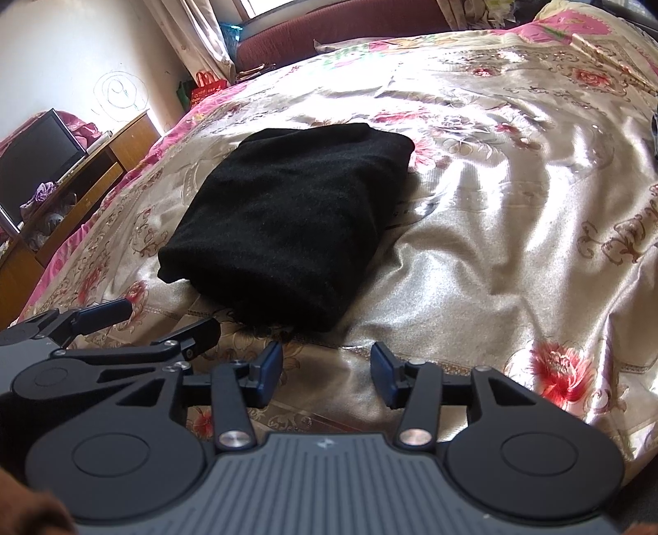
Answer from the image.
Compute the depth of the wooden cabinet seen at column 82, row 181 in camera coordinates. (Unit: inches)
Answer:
Approx. 43.3 inches
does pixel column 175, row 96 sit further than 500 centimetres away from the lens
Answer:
No
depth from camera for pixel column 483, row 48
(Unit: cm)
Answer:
Approx. 57.5 centimetres
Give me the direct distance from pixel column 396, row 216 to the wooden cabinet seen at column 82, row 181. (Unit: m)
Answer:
Approx. 1.561 metres
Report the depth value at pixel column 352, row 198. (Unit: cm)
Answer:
Approx. 21.9 centimetres
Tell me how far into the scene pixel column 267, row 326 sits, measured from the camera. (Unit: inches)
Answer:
Approx. 8.0 inches
